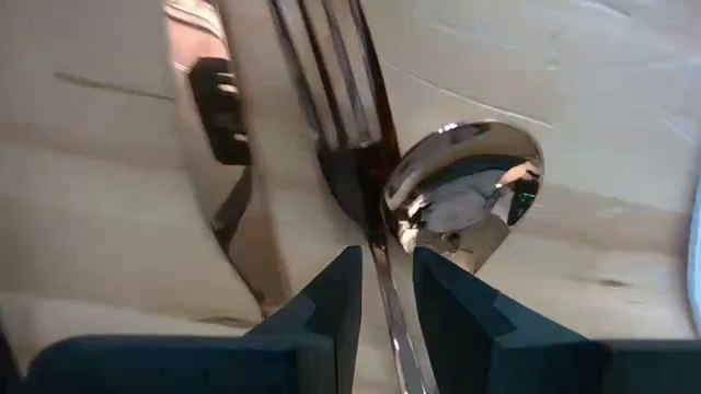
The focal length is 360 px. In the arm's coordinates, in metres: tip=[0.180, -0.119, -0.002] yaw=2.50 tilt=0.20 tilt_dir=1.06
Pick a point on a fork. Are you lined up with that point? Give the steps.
Fork: at (353, 175)
Going straight down, the gripper lands at: (382, 239)
Gap right in the picture ≈ -0.009 m
Gap up in the picture ≈ 0.024 m
Picture right, in the arm's axes = (cos(yaw), sin(yaw)) = (cos(2.50), sin(2.50)) = (-0.801, 0.598)
Picture up, in the arm's axes = (-sin(yaw), cos(yaw)) = (-0.598, -0.801)
Move = gap right × picture right + gap up × picture up = -0.009 × (-0.801, 0.598) + 0.024 × (-0.598, -0.801) = (-0.007, -0.025) m
Goal = tip + move = (0.180, -0.119) + (-0.007, -0.025) = (0.173, -0.144) m
Distance to move = √((-0.007)² + (-0.025)²) = 0.026 m
Lined up (within 0.02 m)? 0.026 ≥ 0.02, so no
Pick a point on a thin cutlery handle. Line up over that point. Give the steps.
Thin cutlery handle: at (383, 274)
Going straight down, the gripper lands at: (382, 239)
Gap right in the picture ≈ 0.001 m
Gap up in the picture ≈ -0.015 m
Picture right, in the arm's axes = (cos(yaw), sin(yaw)) = (cos(2.50), sin(2.50)) = (-0.801, 0.598)
Picture up, in the arm's axes = (-sin(yaw), cos(yaw)) = (-0.598, -0.801)
Move = gap right × picture right + gap up × picture up = 0.001 × (-0.801, 0.598) + (-0.015) × (-0.598, -0.801) = (0.008, 0.013) m
Goal = tip + move = (0.180, -0.119) + (0.008, 0.013) = (0.188, -0.106) m
Distance to move = √(0.008² + 0.013²) = 0.015 m
Already lined up (within 0.02 m)? 0.015 < 0.02, so yes
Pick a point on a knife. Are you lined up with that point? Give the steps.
Knife: at (214, 132)
Going straight down, the gripper lands at: (382, 239)
Gap right in the picture ≈ -0.050 m
Gap up in the picture ≈ 0.038 m
Picture right, in the arm's axes = (cos(yaw), sin(yaw)) = (cos(2.50), sin(2.50)) = (-0.801, 0.598)
Picture up, in the arm's axes = (-sin(yaw), cos(yaw)) = (-0.598, -0.801)
Move = gap right × picture right + gap up × picture up = -0.050 × (-0.801, 0.598) + 0.038 × (-0.598, -0.801) = (0.017, -0.060) m
Goal = tip + move = (0.180, -0.119) + (0.017, -0.060) = (0.197, -0.179) m
Distance to move = √(0.017² + (-0.060)²) = 0.062 m
Lined up (within 0.02 m)? 0.062 ≥ 0.02, so no
